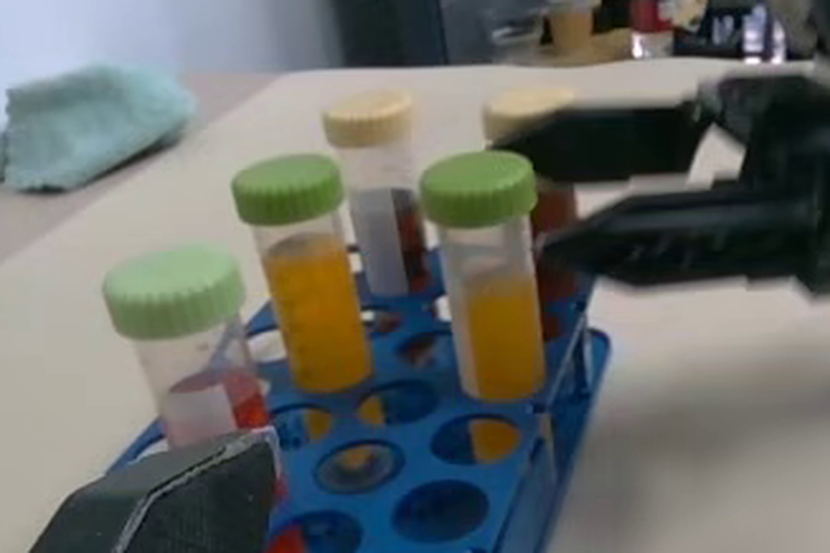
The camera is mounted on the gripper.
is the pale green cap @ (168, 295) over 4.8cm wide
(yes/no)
No.
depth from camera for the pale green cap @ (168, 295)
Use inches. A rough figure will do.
10in.
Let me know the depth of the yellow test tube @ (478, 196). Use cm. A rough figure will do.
28cm.
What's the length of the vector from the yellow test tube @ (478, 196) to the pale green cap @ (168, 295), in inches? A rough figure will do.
4in.
